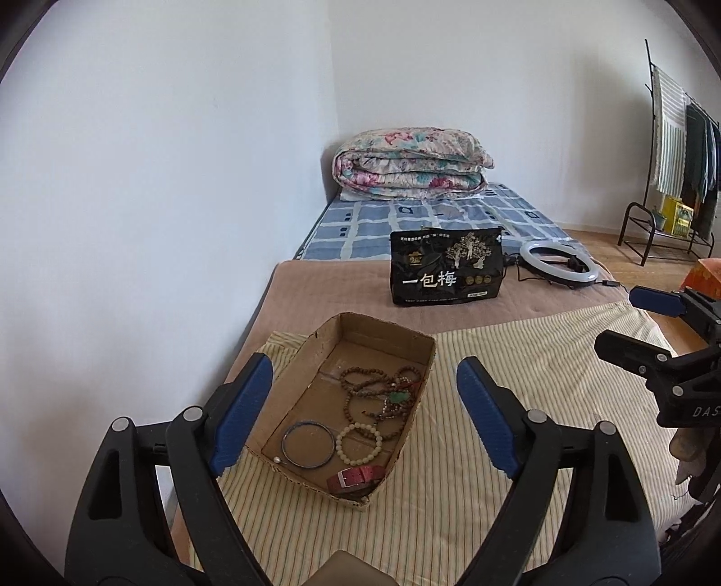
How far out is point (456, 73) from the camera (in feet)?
4.025

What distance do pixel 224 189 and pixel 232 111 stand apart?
16.8 centimetres

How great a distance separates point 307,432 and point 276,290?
1.193ft

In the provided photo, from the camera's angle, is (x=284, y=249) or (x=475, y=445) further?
(x=284, y=249)

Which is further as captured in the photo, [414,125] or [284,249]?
[414,125]

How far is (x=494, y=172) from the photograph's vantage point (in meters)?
1.538

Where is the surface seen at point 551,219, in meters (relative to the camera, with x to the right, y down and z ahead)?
(1.394, -0.474, 1.653)

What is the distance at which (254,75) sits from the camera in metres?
0.478

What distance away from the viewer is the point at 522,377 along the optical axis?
0.372 m

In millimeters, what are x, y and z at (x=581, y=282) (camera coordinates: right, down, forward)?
(550, -4, 537)

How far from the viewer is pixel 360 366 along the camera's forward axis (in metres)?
0.419

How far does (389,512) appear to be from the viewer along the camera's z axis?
0.237 meters

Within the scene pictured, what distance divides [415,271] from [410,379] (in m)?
0.220

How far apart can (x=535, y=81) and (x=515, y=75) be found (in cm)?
15.1

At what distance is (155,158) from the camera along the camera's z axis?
26.2cm

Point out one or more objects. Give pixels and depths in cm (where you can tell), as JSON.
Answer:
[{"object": "folded floral quilt", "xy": [410, 165], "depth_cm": 114.9}, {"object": "white bead bracelet", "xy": [360, 444]}, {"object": "clothes rack", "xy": [650, 143]}, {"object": "ring light", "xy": [559, 264]}, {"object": "red strap", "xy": [356, 476], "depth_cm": 23.1}, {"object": "shallow cardboard box", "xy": [383, 336], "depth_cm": 43.3}]

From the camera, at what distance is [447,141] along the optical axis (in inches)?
41.67
